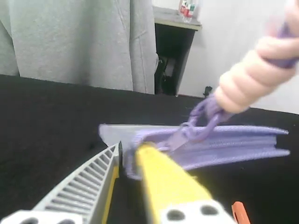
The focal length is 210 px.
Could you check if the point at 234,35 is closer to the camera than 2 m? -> Yes.
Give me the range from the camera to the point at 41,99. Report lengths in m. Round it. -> 0.38 m.
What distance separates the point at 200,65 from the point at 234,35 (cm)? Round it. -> 31 cm.
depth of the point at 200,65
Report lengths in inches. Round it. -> 67 in.
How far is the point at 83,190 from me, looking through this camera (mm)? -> 89 mm.
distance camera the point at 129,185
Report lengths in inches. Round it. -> 10 in.
